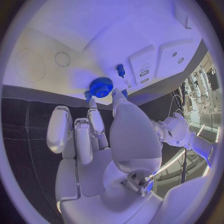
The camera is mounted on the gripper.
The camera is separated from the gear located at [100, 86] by 13.6 cm.
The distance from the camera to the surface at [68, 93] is 14.1 cm.
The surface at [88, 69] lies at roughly 10.0 cm from the camera.
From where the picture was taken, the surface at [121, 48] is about 7.7 cm away.
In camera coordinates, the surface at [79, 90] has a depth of 14.7 cm.
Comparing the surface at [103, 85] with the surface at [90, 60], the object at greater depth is the surface at [103, 85].
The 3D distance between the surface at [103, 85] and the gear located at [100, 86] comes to 0.8 cm.
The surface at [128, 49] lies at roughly 7.8 cm from the camera.
